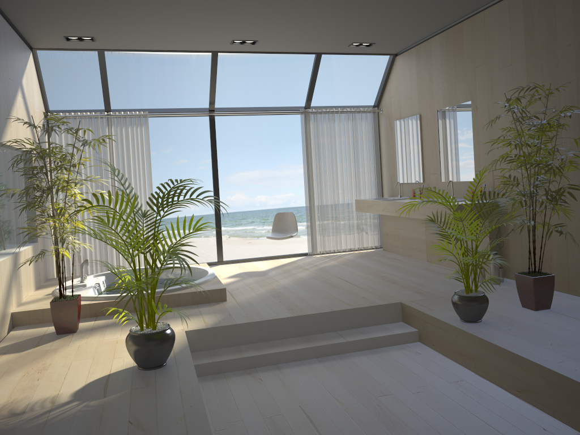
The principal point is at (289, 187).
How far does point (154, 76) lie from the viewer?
16.6 metres

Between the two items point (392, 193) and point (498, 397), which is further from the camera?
point (392, 193)

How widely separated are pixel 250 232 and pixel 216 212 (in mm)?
10508

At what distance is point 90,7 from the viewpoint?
14.7ft

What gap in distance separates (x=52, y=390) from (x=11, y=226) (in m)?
2.26

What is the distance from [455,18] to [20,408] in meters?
5.22

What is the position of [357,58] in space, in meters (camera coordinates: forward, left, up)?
(17.36, -2.32, 4.48)

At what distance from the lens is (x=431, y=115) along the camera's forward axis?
242 inches

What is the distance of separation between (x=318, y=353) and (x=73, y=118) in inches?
173

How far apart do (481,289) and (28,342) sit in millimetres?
3824

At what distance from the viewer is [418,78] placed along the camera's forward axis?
20.9 ft

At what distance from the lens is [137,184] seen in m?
6.50

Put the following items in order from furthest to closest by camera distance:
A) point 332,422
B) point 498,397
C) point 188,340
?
1. point 188,340
2. point 498,397
3. point 332,422

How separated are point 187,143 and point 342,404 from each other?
14630 mm

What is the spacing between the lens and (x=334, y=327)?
13.6 ft

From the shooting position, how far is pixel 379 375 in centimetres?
344

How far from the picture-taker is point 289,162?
17.4 meters

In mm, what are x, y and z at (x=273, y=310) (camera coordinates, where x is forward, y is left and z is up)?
(4301, 143, -1052)

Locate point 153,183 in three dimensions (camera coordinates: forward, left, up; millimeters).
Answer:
(16525, 4490, 138)

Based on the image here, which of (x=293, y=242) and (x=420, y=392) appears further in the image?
(x=293, y=242)

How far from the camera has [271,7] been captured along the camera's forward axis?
15.6 feet

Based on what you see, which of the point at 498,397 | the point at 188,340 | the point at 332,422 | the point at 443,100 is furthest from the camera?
the point at 443,100
